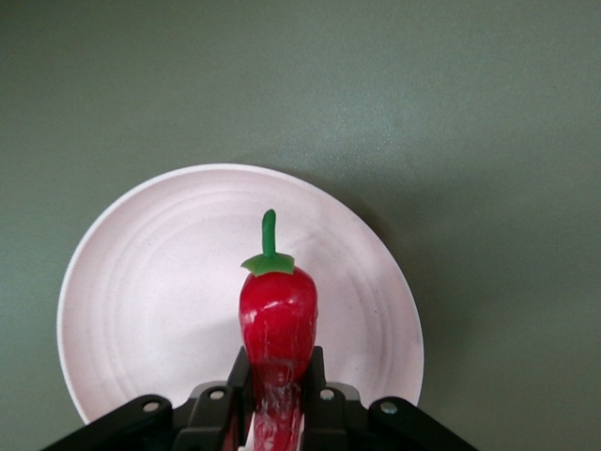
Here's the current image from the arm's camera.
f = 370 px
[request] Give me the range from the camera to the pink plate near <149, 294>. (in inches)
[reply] Approximately 8.4 in.
